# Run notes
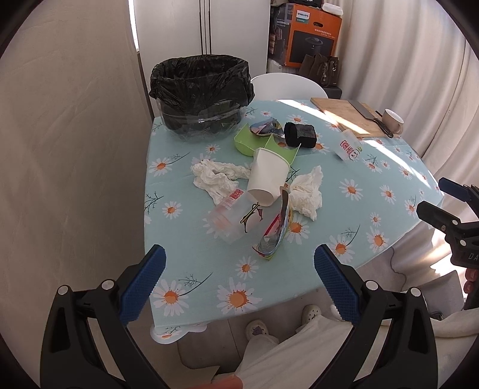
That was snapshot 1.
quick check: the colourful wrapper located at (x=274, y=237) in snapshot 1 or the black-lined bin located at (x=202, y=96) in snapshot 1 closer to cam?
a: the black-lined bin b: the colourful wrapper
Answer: b
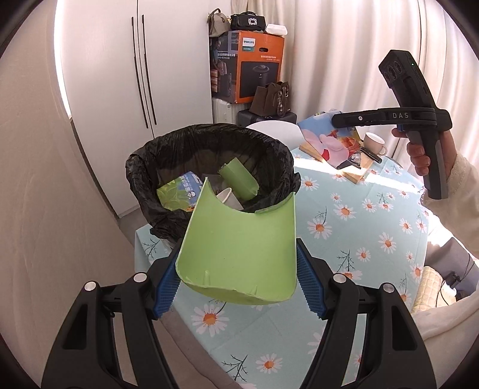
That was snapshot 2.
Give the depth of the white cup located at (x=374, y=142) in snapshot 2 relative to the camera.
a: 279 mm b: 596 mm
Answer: b
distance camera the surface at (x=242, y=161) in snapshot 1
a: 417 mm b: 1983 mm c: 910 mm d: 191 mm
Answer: a
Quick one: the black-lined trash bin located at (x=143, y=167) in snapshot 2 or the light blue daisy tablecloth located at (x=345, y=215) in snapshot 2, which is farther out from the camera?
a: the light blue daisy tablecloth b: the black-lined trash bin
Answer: a
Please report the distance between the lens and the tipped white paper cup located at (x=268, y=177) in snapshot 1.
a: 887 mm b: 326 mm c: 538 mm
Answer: b
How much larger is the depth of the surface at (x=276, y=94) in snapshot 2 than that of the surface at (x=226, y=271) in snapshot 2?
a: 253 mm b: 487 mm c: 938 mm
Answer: c
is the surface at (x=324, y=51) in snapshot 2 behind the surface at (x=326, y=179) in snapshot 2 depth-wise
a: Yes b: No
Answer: a
